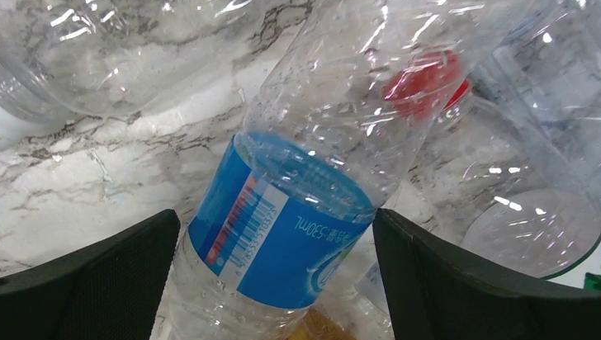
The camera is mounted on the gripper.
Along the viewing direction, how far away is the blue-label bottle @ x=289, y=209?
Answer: 110 millimeters
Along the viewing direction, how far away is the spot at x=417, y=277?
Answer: 102 millimeters
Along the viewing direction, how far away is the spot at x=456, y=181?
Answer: 205 millimeters
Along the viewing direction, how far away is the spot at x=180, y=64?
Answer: 167 millimeters
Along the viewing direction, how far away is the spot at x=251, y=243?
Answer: 114 millimeters
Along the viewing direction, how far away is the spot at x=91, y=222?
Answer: 168 millimeters
